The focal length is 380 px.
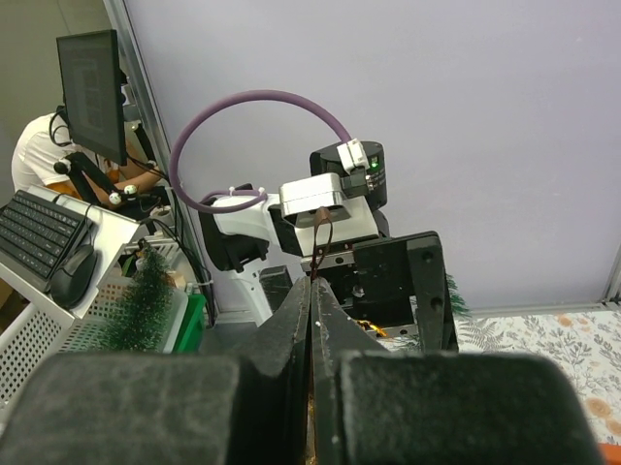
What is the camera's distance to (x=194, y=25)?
687mm

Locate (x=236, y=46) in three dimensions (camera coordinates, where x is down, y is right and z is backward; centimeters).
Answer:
(-35.4, -14.5, -70.3)

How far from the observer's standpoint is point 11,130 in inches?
94.21

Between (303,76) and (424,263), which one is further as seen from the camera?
(303,76)

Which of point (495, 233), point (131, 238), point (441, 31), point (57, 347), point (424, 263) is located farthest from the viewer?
point (495, 233)

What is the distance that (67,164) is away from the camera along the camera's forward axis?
1.268 meters

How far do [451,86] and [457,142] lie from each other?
4.46 inches

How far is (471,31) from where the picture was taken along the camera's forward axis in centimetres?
67.2

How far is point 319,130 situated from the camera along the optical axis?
2.551ft

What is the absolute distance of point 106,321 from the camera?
0.721 metres

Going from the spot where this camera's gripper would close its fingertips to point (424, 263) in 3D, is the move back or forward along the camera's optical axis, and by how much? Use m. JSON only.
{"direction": "forward", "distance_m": 0.104}

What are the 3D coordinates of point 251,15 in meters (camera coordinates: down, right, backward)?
(-0.396, -0.112, -0.675)

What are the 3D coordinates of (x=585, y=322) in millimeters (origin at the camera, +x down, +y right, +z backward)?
(196, 620, -858)

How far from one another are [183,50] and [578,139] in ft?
2.611

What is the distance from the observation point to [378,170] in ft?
1.063

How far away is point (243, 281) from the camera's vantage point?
624mm

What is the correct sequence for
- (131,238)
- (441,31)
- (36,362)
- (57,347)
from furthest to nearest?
(57,347), (441,31), (131,238), (36,362)

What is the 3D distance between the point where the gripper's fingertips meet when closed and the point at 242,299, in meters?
0.889

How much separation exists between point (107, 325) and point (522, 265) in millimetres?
931

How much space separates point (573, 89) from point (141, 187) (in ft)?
4.120

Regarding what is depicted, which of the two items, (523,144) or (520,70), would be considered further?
(523,144)

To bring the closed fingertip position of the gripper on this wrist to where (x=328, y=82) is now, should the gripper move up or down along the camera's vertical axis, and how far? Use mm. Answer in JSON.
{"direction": "up", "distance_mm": 316}

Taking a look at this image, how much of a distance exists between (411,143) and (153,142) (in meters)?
0.533

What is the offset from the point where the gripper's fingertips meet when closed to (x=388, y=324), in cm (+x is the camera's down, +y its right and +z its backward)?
(5.0, 6.0, -15.0)

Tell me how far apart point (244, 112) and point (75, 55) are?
324 mm

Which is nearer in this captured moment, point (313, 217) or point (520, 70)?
point (313, 217)

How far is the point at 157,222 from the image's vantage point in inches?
33.56
